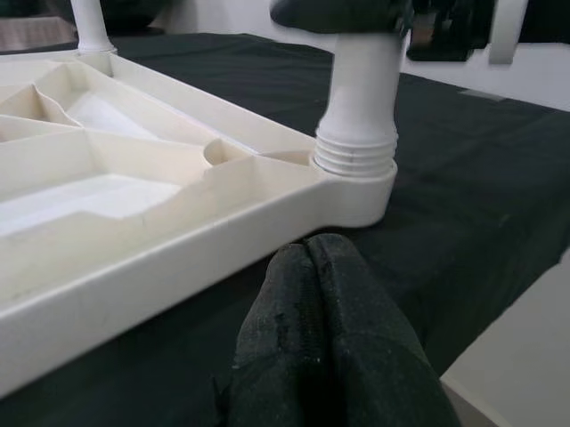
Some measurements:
- Could you estimate how far pixel 522,208 is from the camera?
- 0.257 meters, roughly.
- Need to know if pixel 40,71 is further from the camera than pixel 504,96.
- no
- which one closer to camera, pixel 333,123 or pixel 189,361?
- Pixel 189,361, it seems.
- Need the farther of pixel 462,133 and pixel 121,266 from the camera.
- I'd go with pixel 462,133.
